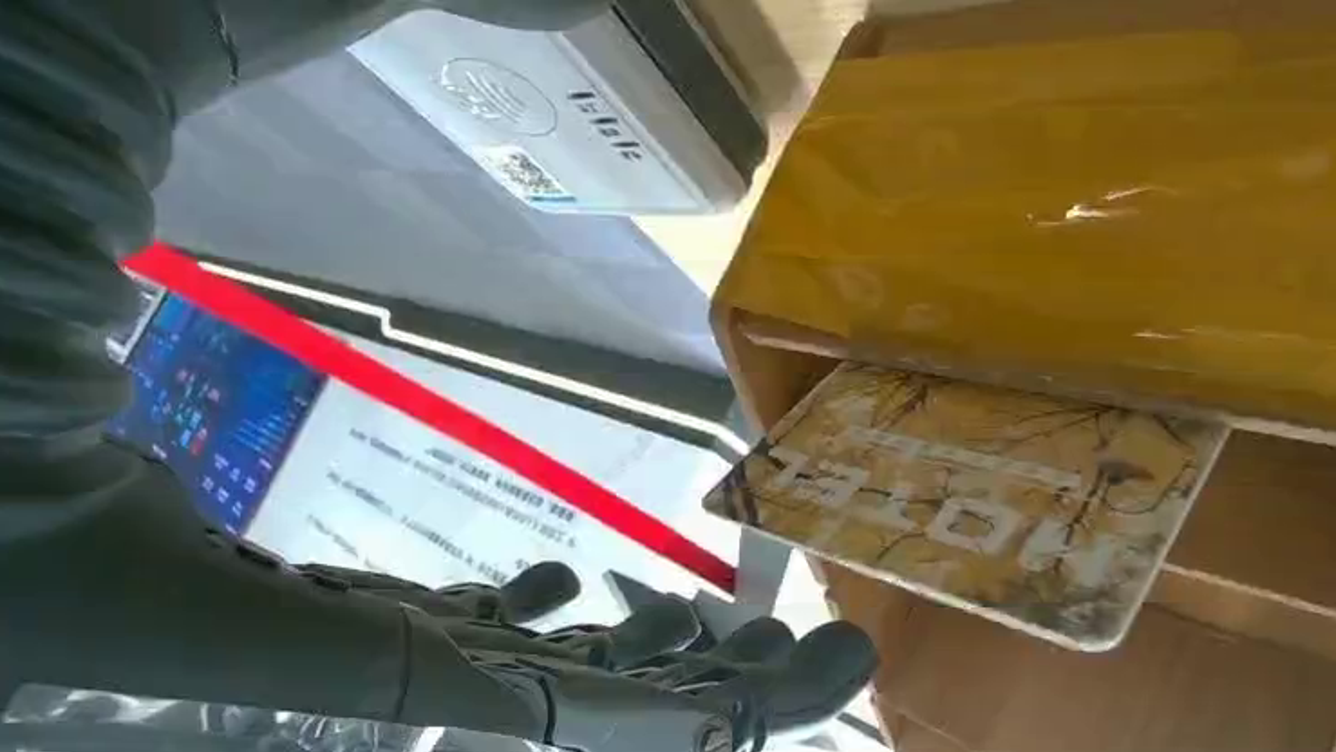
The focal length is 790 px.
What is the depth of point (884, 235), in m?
0.128
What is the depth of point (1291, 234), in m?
0.092
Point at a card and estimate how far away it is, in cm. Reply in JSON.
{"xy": [978, 492], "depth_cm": 9.5}
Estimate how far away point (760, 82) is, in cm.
18.4
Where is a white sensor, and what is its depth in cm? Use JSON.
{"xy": [572, 111], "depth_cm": 17.6}
